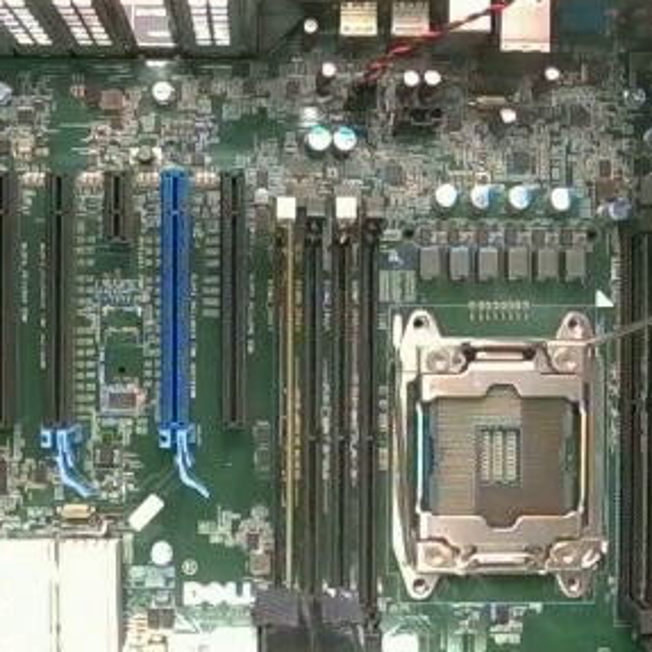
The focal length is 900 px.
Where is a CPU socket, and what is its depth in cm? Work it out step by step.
Position in the image: (498, 414)
Opposite edges: (498, 339), (498, 573)
Apparent span = 573 - 339 = 234 px
Real span ~ 8.3 cm
Depth = focal length * real span / apparent span = 900 * 8.3 / 234 = 31.9 cm
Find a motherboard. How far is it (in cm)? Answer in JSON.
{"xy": [305, 307], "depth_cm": 32.0}
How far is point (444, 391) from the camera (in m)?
0.316
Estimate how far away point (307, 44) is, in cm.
32.2
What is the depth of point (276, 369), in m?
0.321
